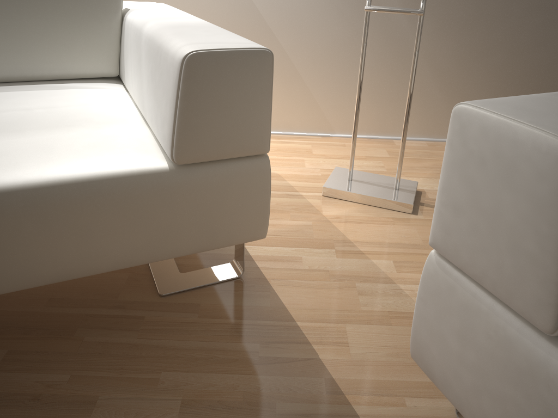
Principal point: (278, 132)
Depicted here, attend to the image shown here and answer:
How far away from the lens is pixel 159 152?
0.87 metres

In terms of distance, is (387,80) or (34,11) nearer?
(34,11)

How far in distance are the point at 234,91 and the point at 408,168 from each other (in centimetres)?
117

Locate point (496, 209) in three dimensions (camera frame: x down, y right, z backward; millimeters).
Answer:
(82, 232, -509)

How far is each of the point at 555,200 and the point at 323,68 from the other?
160cm

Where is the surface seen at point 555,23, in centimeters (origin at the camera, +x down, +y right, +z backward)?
(-45, 113, -195)

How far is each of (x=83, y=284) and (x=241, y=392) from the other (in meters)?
0.47

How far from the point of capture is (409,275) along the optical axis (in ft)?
3.89

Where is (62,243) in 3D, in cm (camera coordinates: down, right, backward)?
(18, -35, -78)

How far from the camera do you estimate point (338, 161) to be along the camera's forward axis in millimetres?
1851

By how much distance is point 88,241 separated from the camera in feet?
2.61

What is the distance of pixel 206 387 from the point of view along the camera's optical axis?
85cm

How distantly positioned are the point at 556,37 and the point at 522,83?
0.22 m

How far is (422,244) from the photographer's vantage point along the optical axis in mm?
1320

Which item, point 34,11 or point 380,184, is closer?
point 34,11

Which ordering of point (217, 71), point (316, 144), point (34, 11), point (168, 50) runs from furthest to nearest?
point (316, 144) > point (34, 11) > point (168, 50) > point (217, 71)

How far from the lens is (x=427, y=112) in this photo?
208 centimetres

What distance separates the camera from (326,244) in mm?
1301

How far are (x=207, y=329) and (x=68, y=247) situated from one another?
0.35 metres

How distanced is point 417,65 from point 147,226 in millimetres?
1499

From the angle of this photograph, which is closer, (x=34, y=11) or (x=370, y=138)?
(x=34, y=11)

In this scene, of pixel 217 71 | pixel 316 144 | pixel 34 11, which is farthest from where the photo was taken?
pixel 316 144

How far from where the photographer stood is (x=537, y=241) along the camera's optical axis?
469mm
